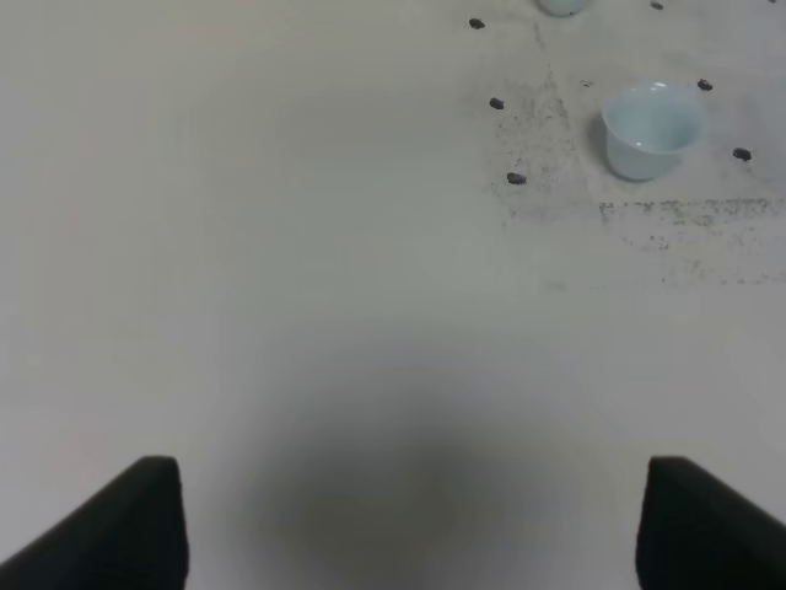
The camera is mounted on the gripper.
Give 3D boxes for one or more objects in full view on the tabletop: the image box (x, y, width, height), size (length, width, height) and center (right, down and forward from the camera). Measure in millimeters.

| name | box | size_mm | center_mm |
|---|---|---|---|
| small white cup | [602, 82, 102, 99] | [52, 52, 39] | [145, -91, 434] |

